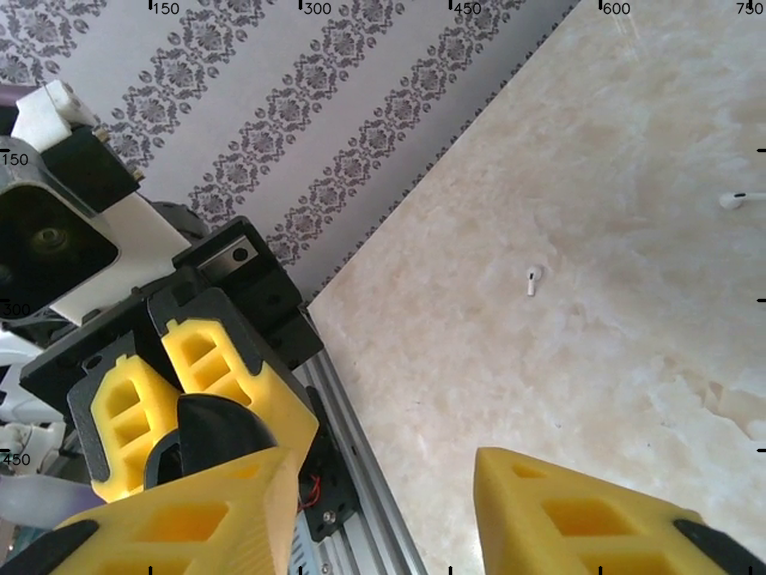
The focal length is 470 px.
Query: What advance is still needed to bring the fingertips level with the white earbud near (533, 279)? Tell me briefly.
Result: 380 millimetres ahead.
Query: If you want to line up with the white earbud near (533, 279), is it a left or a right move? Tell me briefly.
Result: From what I can see, right.
